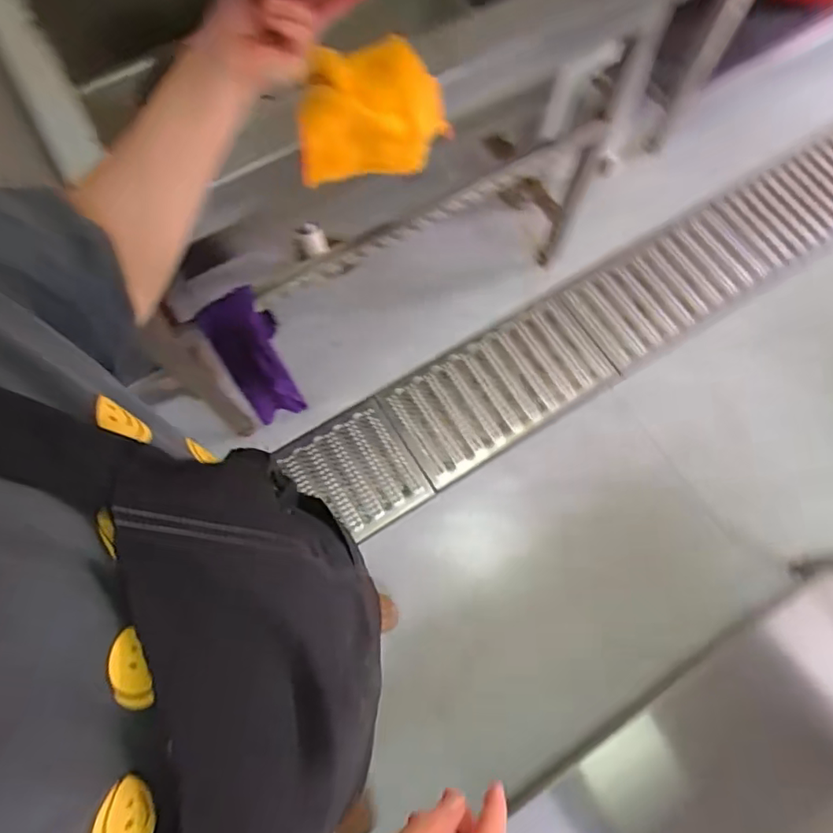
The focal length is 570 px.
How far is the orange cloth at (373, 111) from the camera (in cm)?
74.0
